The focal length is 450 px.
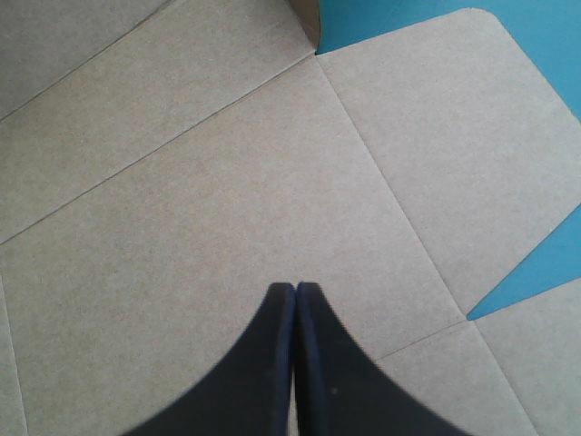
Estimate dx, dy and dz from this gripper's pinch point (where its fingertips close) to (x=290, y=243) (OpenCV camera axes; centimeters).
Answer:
(-0.1, -0.4, 14.3)

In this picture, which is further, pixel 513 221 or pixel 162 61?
pixel 162 61

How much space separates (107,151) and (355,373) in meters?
0.295

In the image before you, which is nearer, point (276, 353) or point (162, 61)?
point (276, 353)

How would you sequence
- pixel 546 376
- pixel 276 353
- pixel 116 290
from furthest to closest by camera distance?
pixel 116 290 > pixel 546 376 > pixel 276 353

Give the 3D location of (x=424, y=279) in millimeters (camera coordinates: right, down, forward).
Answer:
(71, 44, 238)

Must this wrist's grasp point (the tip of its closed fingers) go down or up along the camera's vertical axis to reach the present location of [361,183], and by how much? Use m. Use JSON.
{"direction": "up", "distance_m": 0.040}

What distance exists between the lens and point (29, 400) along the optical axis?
29.0cm

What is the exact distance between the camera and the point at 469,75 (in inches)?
10.22

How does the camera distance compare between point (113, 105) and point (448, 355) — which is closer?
point (448, 355)

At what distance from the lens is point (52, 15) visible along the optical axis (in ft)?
1.221

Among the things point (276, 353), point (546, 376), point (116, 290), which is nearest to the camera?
point (276, 353)

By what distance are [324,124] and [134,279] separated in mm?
157

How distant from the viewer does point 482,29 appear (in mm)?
265

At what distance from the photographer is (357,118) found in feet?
0.900

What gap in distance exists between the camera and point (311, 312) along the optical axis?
0.100 metres

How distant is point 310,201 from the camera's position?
269 mm

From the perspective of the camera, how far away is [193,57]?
0.326 metres

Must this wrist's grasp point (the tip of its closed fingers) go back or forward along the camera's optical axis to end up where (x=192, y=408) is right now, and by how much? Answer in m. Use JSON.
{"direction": "back", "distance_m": 0.057}

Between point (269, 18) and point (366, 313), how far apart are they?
0.209 metres

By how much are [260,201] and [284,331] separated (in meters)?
0.190

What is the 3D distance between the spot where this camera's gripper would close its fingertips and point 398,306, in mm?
131

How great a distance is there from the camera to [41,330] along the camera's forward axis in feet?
0.992

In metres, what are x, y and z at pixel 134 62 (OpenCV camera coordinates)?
(-0.117, -0.102, 0.343)

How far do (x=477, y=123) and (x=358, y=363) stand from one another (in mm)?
206

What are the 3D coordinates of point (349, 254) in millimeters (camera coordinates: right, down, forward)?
(34, 33, 253)

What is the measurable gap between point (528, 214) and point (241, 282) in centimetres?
16.1
